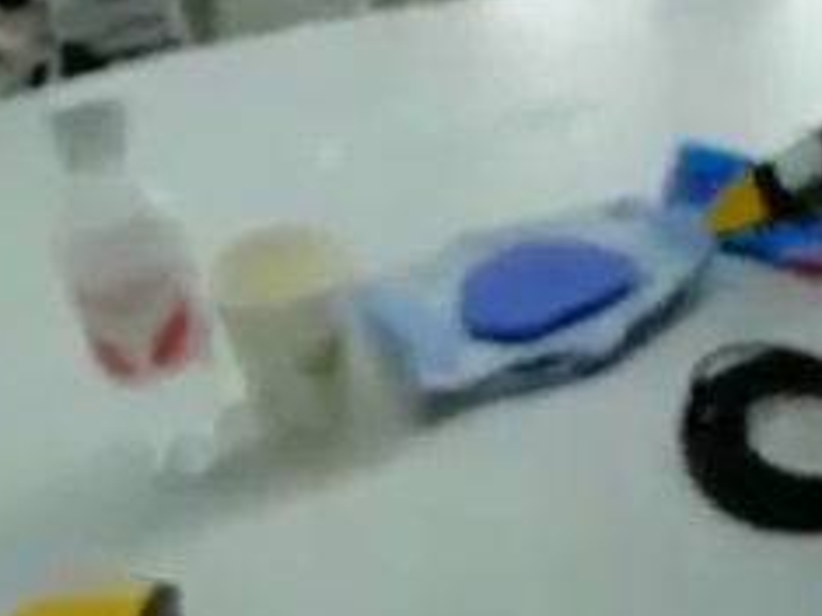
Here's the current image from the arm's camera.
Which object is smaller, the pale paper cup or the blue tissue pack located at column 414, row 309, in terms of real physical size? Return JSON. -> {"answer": "pale paper cup"}
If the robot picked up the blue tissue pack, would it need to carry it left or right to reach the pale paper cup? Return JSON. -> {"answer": "left"}
